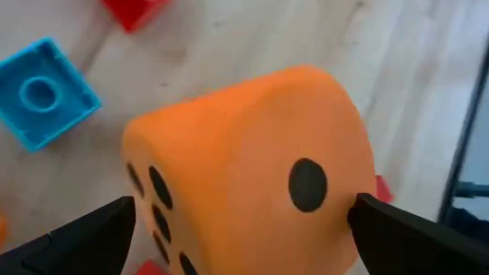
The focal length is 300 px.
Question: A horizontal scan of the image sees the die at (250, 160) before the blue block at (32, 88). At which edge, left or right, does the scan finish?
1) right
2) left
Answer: 2)

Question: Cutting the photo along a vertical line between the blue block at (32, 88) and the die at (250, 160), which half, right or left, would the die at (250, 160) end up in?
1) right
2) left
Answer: 1)

